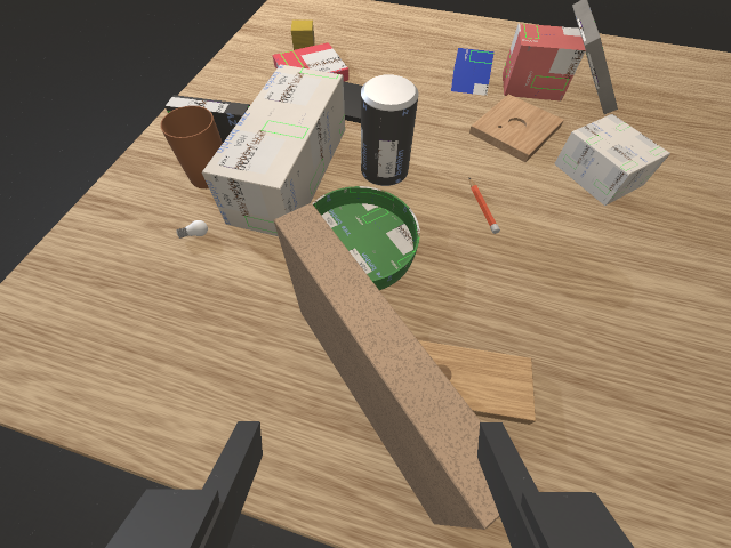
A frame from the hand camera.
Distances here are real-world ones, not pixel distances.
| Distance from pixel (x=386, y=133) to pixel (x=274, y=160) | 132 millimetres |
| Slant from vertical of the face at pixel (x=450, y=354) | 90° |
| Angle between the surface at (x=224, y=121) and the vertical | 0° |
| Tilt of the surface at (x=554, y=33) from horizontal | 0° |
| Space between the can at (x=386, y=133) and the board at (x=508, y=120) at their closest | 122 millimetres |
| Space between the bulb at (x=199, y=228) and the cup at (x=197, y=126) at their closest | 65 millimetres |
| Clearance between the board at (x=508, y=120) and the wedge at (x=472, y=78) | 32 millimetres |
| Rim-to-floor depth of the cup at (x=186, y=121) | 81 millimetres |
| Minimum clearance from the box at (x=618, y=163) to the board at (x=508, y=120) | 32 millimetres |
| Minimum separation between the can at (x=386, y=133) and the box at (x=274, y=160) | 46 millimetres |
